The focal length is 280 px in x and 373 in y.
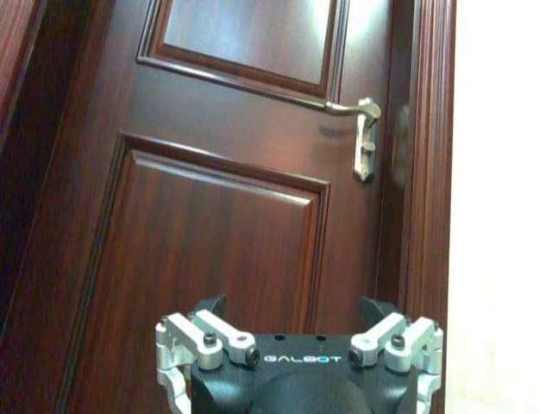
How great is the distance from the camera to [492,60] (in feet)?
1.893

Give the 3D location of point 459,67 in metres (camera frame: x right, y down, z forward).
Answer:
(0.360, -0.216, 0.567)

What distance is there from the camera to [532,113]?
1.851ft

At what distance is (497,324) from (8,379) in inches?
33.83

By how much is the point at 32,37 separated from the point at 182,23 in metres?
0.270

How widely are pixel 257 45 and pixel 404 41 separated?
1.064 ft

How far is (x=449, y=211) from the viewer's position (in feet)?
1.614

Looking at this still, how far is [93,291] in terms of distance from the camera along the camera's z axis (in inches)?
20.90

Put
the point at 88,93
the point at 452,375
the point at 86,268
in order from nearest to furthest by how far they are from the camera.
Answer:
the point at 452,375
the point at 86,268
the point at 88,93

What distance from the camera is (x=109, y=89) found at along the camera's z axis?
0.588 m

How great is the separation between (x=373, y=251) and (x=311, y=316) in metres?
0.164

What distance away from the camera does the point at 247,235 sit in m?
0.575

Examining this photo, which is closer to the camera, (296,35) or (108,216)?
(108,216)

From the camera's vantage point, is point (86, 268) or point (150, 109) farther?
point (150, 109)

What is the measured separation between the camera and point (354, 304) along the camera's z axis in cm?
57.0

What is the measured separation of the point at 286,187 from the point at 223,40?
0.959ft

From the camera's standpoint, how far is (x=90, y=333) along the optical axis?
521mm

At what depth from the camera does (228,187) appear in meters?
0.585

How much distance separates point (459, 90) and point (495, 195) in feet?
0.549

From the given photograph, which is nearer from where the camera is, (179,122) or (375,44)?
(179,122)

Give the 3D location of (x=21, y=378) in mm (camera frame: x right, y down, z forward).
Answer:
(-461, 223, 496)

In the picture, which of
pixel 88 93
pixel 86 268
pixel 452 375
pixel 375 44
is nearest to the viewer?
pixel 452 375

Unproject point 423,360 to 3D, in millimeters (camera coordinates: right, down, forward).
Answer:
(77, 61, 152)
